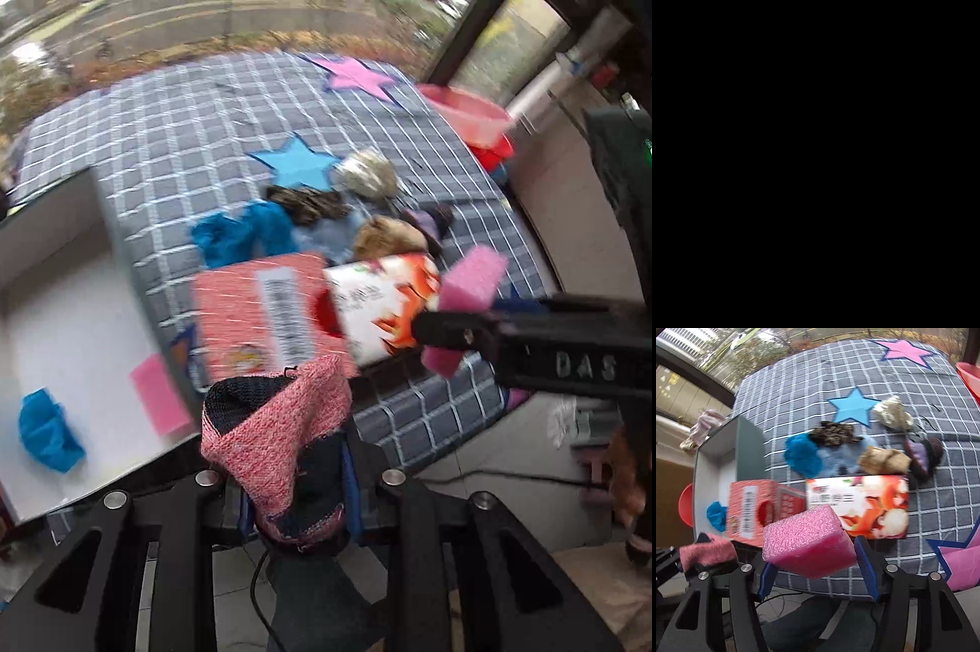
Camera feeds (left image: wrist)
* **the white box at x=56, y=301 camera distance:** 24.9 centimeters
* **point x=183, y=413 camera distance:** 23.8 centimeters
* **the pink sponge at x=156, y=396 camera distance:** 24.1 centimeters
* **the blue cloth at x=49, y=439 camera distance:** 17.8 centimeters
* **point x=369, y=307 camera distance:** 27.3 centimeters
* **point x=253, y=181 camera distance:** 35.4 centimeters
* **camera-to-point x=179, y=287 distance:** 29.5 centimeters
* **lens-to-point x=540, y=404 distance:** 109.8 centimeters
